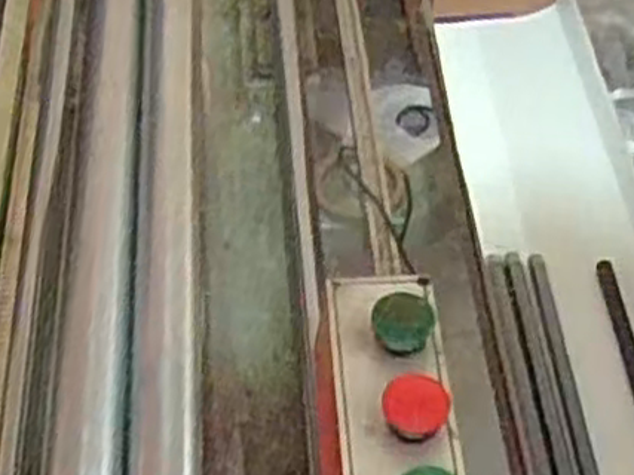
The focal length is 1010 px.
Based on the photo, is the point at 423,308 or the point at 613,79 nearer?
the point at 423,308

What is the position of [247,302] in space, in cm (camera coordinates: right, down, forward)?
(-6.0, 5.6, 87.0)

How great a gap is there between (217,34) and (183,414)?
633 mm

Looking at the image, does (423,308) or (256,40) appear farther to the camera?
(256,40)

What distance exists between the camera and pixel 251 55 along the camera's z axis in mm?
1120

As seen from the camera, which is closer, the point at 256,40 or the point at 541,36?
the point at 541,36

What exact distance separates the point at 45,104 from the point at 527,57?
490 mm

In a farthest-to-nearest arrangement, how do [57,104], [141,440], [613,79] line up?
[613,79], [57,104], [141,440]

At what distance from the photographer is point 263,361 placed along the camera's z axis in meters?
0.85

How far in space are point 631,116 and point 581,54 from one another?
0.75 metres

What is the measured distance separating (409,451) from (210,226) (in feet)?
1.16

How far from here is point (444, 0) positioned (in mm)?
1885

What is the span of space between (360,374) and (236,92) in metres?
0.50

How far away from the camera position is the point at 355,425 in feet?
1.97

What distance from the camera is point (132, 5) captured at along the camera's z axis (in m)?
0.78

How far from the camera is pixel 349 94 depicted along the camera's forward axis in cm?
112.4

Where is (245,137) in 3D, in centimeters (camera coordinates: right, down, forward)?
(-7.4, -10.3, 104.5)

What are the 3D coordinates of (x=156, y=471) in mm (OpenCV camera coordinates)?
(-86, 126, 539)

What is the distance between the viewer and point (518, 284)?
0.77 metres

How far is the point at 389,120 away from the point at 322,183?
3.082 feet

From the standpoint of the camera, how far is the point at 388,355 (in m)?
0.63

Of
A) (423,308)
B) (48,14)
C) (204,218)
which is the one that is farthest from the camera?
(48,14)

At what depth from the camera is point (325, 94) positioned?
112.9cm
